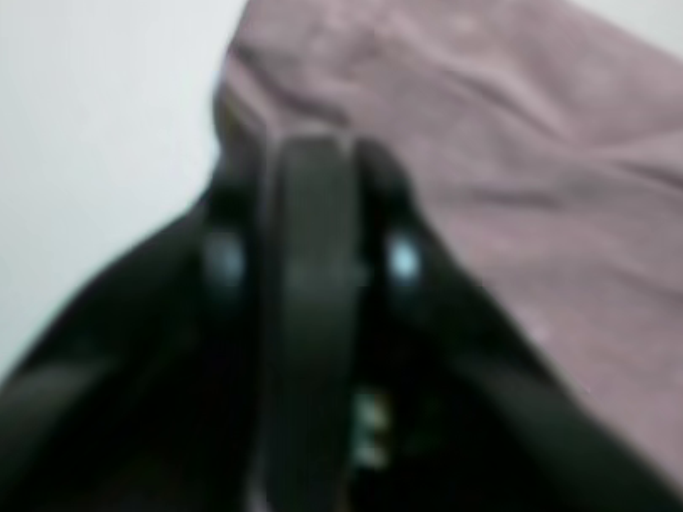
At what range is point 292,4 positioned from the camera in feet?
0.484

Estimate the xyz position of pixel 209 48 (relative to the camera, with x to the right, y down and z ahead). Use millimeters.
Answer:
(-21, -33, 144)

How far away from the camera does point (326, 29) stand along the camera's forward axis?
0.482 ft

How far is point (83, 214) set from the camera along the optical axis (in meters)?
0.136

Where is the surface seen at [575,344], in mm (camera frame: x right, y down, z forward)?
(35, 13, 142)

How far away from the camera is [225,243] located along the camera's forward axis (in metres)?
0.097

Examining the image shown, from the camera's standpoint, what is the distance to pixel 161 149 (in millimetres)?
140

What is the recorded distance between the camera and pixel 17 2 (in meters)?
0.141

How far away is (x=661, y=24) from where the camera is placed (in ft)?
0.517

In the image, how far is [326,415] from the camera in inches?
3.85

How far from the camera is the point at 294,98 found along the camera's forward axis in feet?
0.471

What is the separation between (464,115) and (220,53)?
1.56 inches

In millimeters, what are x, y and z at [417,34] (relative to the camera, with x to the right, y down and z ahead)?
(12, -35, 147)
